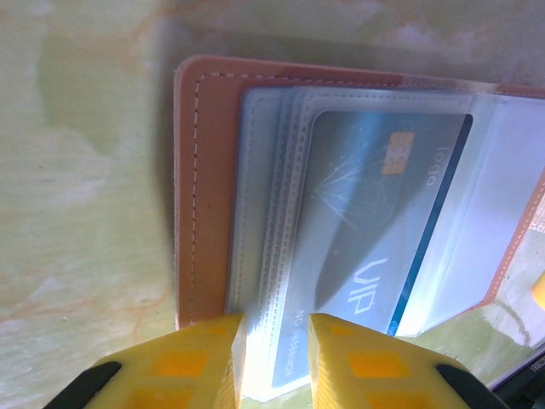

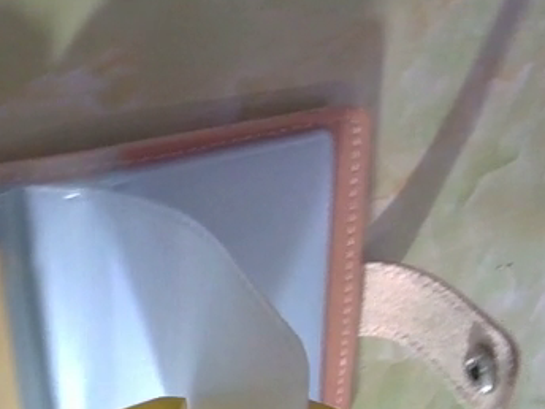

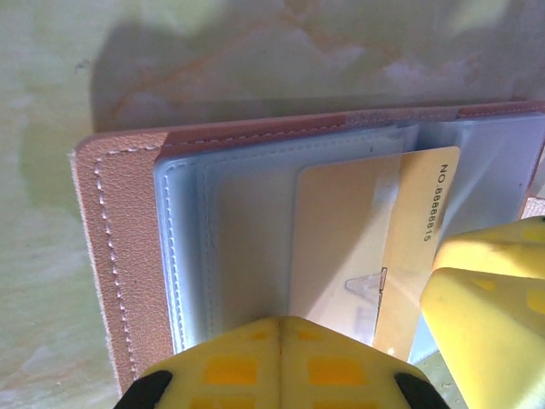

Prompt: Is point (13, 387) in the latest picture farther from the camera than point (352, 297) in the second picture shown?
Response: No.

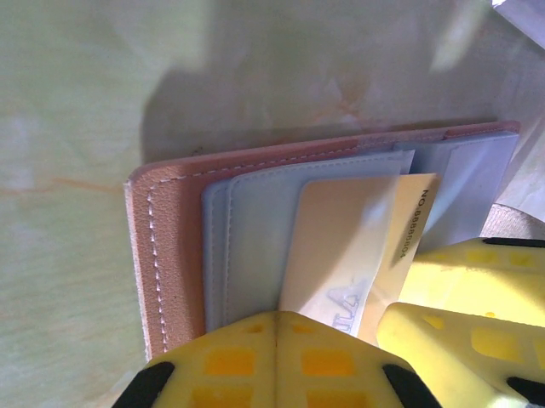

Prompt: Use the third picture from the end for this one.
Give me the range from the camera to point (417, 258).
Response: 17.6 cm.

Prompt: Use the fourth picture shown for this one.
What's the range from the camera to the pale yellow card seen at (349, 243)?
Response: 9.9 cm.

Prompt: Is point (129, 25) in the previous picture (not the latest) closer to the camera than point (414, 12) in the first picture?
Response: Yes.

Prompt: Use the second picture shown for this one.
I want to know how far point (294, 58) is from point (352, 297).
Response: 6.4 cm.

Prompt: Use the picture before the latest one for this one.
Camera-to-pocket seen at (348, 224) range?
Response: 9.4 cm.

